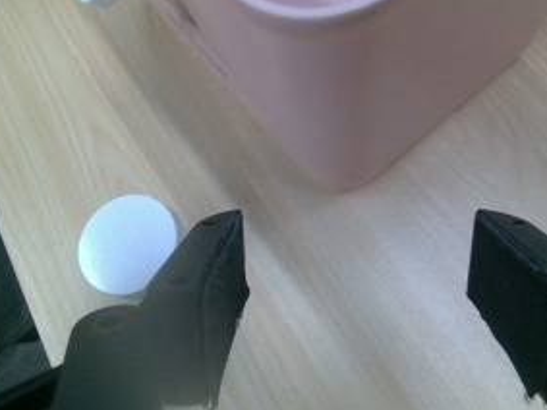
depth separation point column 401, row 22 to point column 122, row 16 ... 18 cm
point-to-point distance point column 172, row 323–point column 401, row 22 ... 9 cm
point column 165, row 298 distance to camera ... 7 cm
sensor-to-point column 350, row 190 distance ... 21 cm
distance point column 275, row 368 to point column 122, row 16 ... 24 cm
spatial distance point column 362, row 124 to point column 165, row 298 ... 10 cm
